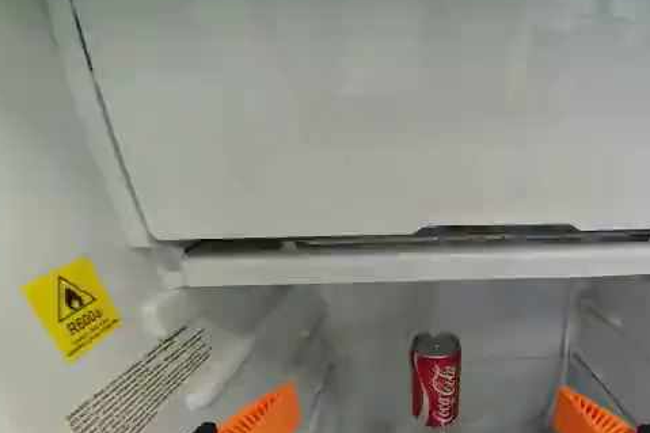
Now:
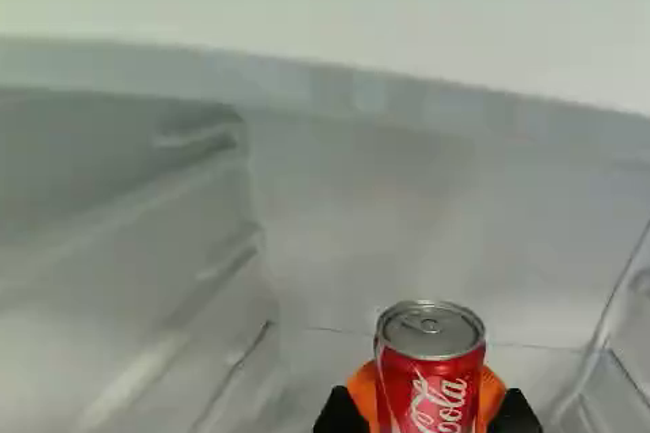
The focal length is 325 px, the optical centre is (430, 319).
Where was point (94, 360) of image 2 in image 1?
[274, 379]
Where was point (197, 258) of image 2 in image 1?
[302, 324]
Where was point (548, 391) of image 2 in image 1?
[539, 392]
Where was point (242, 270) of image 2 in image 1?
[318, 330]
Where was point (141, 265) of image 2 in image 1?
[285, 330]
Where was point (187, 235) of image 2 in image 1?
[298, 311]
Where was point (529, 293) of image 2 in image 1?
[508, 320]
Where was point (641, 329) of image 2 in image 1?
[588, 333]
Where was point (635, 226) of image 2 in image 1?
hidden
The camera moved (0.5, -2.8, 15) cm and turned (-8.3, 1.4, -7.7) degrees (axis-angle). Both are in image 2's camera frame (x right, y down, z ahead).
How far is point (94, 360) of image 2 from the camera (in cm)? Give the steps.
Match in image 1: (274, 379)
Lens distortion: too large to triangulate
Estimated depth ≈ 15.2 cm
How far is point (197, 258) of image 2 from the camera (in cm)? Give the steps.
Match in image 1: (302, 324)
Lens distortion: small
Without the rotation = (302, 324) rotated by (8.3, -1.4, 7.7) degrees = (295, 258)
Shift in x = 295 - 197 = 98 px
Pixels from centre = 295 - 430 = -135 px
Depth = (focal length · move right - pixels from centre · move ahead) / shift = (325 · 0.5 - (-135) · 15) / 98 = (162.5 - (-2025)) / 98 = 2187.5 / 98 = 22.3 cm
